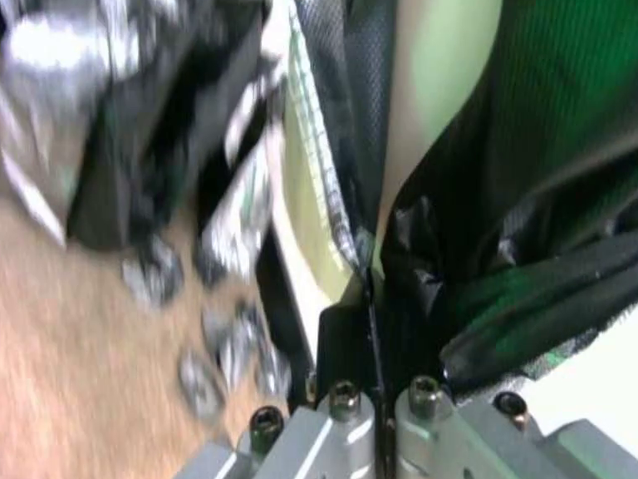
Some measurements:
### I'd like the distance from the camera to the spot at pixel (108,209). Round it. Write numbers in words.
thirty-six centimetres

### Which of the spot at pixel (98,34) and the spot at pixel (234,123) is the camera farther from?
the spot at pixel (234,123)

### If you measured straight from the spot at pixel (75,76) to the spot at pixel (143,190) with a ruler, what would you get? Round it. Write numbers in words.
nine centimetres

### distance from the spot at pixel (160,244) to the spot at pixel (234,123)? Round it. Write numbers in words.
thirteen centimetres

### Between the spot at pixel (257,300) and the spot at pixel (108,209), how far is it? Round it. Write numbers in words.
twenty-two centimetres

